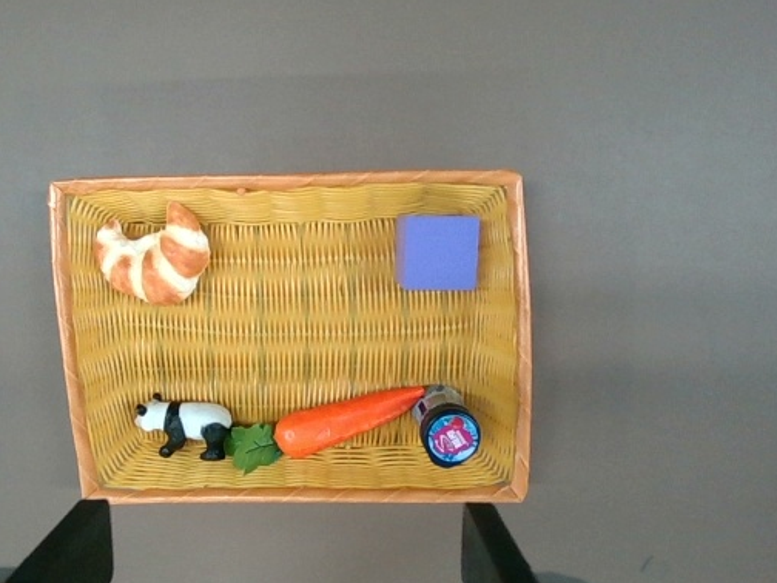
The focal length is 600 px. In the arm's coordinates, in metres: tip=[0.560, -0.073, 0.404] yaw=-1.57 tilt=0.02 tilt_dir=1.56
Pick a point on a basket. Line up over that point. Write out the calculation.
Basket: at (296, 320)
Spot straight below the gripper: (324, 340)
Gap right in the image ~ -0.026 m
Gap up in the image ~ 0.020 m
Image right, in the arm's axes = (cos(yaw), sin(yaw)) = (cos(-1.57), sin(-1.57)) = (0.001, -1.000)
Image up, in the arm's axes = (-sin(yaw), cos(yaw)) = (1.000, 0.001)
Move = gap right * image right + gap up * image up = -0.026 * (0.001, -1.000) + 0.020 * (1.000, 0.001) = (0.020, 0.026) m
Goal = tip + move = (0.560, -0.073) + (0.020, 0.026) = (0.580, -0.047) m
Distance to move = sqrt(0.020**2 + 0.026**2) = 0.033 m
Lined up before the move (within 0.02 m)? 0.033 >= 0.02, so no
